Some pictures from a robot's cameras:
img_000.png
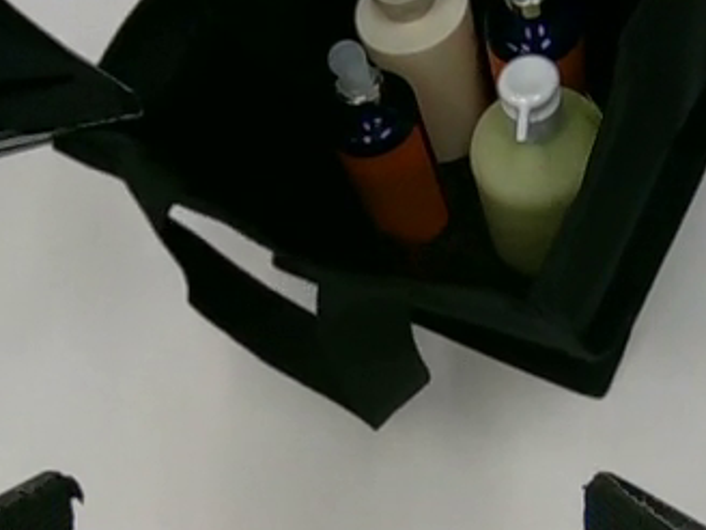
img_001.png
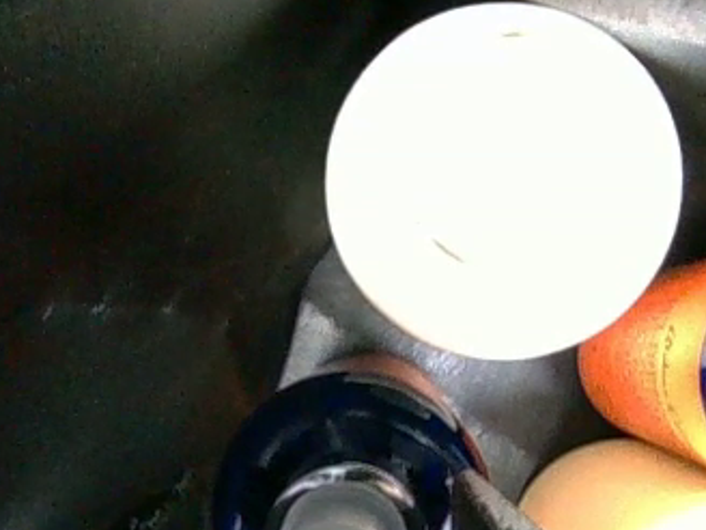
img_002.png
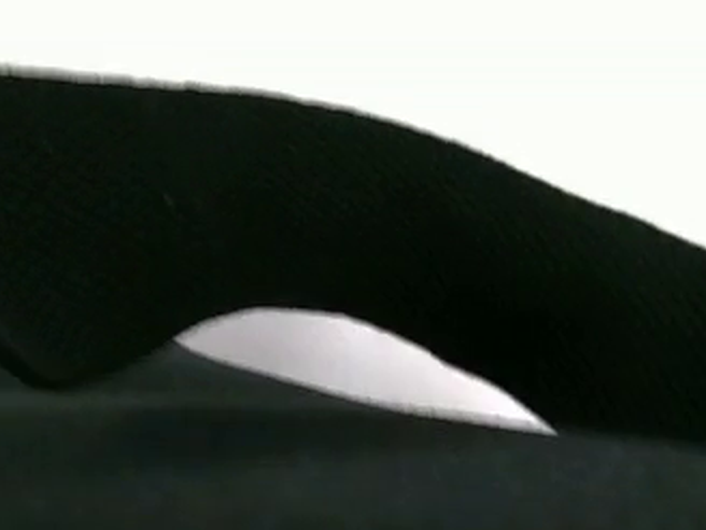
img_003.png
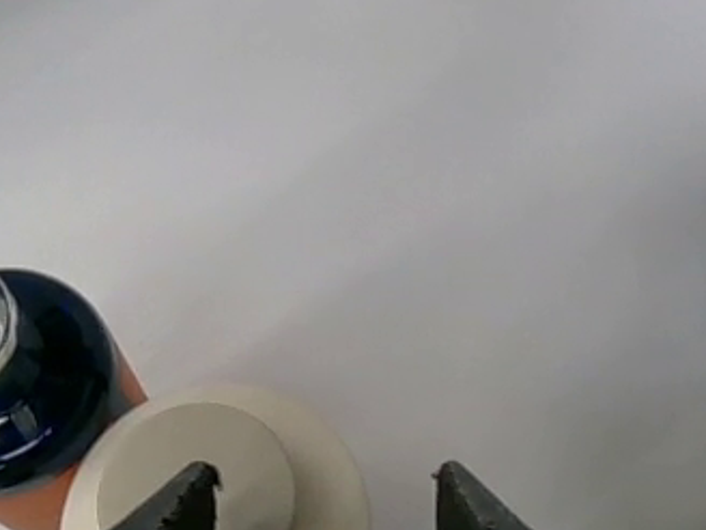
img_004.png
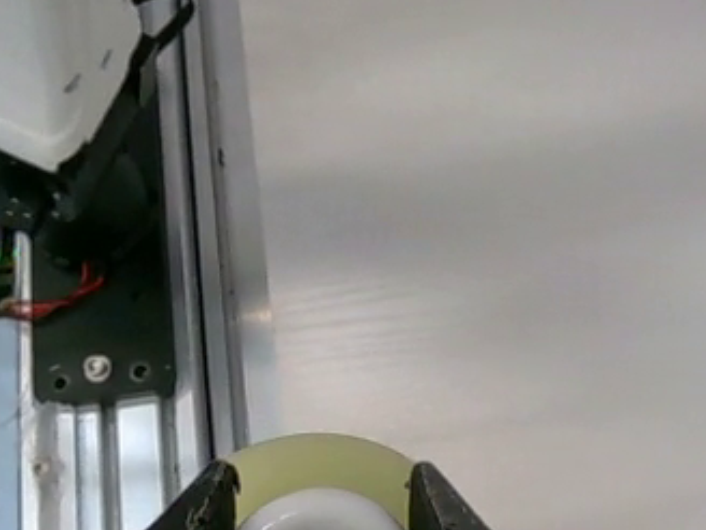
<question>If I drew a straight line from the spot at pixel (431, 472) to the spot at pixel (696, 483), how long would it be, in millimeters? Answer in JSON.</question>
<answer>{"value_mm": 279}</answer>
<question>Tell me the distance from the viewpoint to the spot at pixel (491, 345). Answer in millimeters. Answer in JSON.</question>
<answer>{"value_mm": 406}</answer>
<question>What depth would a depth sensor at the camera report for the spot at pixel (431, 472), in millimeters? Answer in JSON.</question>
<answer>{"value_mm": 140}</answer>
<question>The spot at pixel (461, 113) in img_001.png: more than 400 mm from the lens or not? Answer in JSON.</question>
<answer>{"value": false}</answer>
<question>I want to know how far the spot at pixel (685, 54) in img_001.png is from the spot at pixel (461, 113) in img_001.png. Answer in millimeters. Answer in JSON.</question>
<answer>{"value_mm": 37}</answer>
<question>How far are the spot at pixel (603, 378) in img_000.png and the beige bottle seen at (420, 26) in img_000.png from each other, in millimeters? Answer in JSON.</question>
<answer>{"value_mm": 239}</answer>
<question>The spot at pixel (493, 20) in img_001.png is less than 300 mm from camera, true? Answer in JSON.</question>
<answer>{"value": true}</answer>
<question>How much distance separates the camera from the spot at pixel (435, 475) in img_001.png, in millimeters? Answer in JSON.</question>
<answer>{"value_mm": 145}</answer>
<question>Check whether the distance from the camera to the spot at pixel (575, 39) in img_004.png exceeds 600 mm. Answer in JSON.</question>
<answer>{"value": false}</answer>
